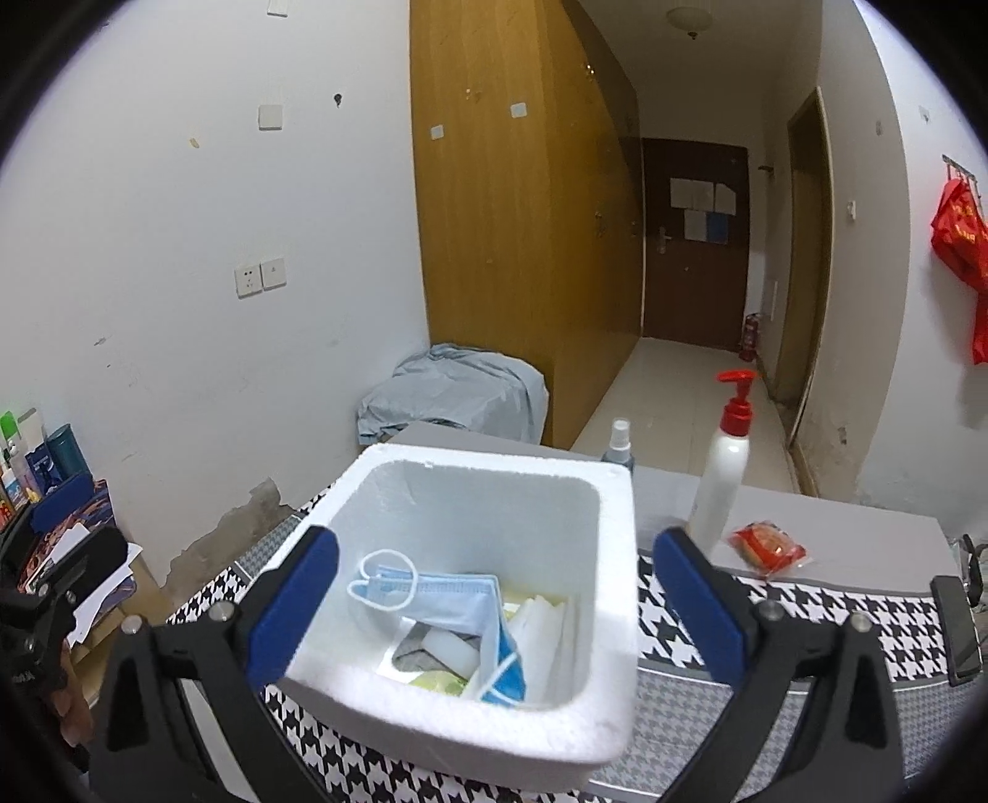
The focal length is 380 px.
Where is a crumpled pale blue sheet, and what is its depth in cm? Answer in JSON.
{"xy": [457, 395], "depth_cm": 129.6}
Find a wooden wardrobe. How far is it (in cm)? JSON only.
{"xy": [524, 216], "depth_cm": 122.0}
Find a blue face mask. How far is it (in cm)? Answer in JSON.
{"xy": [431, 597], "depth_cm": 23.2}
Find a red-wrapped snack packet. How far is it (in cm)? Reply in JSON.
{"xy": [768, 546], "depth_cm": 30.2}
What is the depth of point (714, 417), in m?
2.08
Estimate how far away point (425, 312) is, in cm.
162.0
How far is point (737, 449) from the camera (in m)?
0.27
